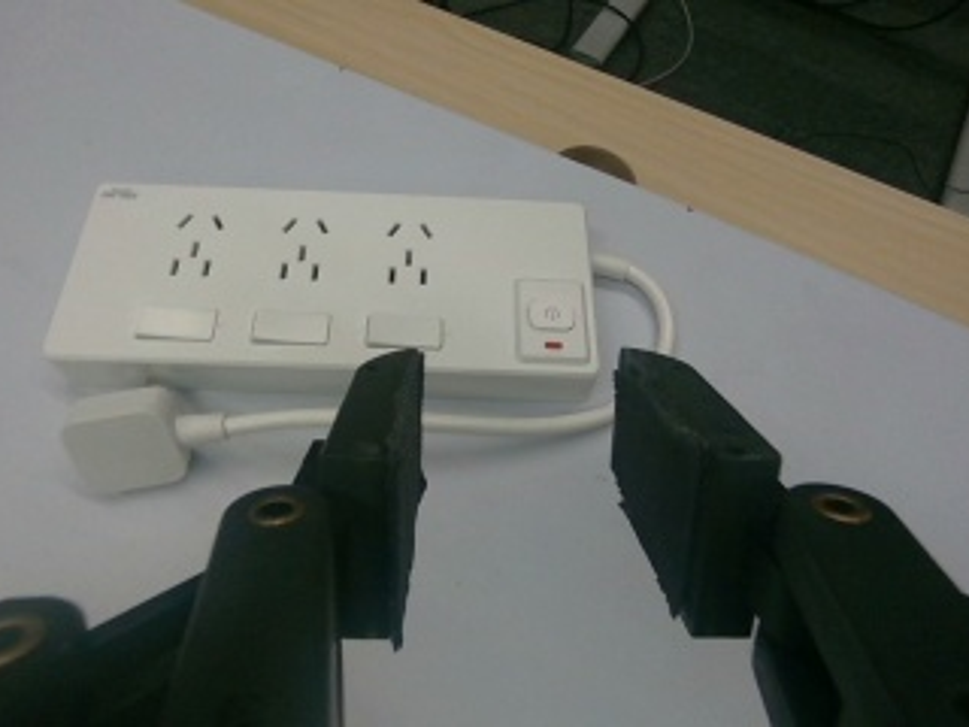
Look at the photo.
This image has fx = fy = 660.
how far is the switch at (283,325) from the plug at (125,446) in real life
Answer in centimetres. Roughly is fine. 7
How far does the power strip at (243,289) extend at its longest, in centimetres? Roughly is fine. 21
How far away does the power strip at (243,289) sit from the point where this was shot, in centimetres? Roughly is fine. 26
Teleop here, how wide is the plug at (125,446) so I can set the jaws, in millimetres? 37
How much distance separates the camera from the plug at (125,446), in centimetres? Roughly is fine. 23
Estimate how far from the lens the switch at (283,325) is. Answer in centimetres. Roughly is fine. 26
